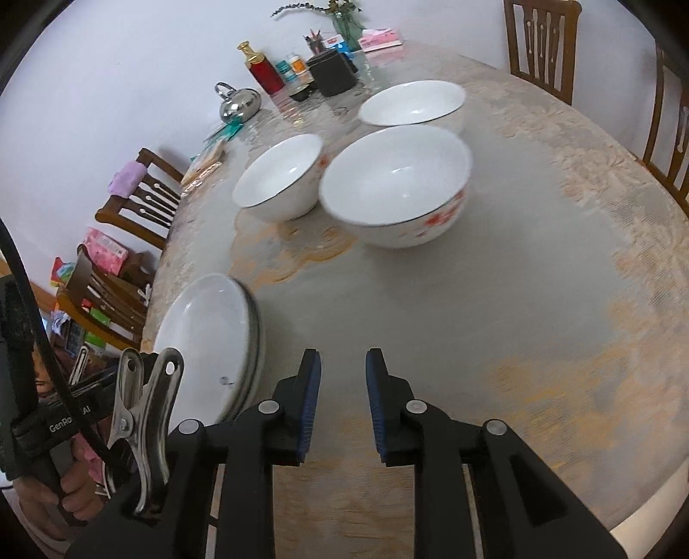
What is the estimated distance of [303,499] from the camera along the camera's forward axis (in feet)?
0.543

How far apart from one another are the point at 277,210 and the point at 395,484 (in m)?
0.273

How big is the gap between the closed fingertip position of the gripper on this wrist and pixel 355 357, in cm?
8.0

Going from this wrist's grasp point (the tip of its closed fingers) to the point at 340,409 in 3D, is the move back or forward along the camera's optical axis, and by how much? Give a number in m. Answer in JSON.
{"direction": "forward", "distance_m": 0.063}

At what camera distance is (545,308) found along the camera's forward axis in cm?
15.6

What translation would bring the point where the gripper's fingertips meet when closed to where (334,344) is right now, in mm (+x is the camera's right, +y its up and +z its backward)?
(-10, -9, -90)

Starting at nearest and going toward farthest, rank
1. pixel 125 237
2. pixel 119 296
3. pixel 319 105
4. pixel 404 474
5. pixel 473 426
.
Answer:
pixel 473 426, pixel 404 474, pixel 319 105, pixel 119 296, pixel 125 237

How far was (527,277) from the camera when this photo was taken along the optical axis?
172 mm

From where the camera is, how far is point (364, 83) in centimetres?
46.8

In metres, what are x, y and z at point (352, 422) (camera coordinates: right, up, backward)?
(0.005, -0.100, -0.183)

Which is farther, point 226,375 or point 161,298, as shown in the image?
point 161,298

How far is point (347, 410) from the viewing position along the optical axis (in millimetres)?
189

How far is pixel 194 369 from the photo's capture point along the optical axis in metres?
0.267

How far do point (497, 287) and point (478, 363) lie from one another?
6.1cm

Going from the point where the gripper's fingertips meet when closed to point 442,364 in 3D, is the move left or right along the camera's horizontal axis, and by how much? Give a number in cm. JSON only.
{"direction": "right", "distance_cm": 6.8}

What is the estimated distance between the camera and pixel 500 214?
0.205m

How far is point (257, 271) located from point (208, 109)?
1.080 metres

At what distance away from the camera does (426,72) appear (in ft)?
1.304

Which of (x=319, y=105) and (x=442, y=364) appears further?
(x=319, y=105)

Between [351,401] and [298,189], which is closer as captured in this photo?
[351,401]

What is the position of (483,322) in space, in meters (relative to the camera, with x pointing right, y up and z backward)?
(0.101, -0.024, -0.175)

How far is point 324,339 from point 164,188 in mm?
1131

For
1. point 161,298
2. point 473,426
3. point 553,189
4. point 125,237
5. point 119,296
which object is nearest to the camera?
point 473,426

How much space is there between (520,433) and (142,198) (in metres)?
1.256

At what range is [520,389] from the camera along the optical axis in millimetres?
142

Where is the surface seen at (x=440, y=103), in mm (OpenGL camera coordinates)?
(119, 234, -257)

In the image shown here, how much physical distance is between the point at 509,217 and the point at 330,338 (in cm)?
19.3
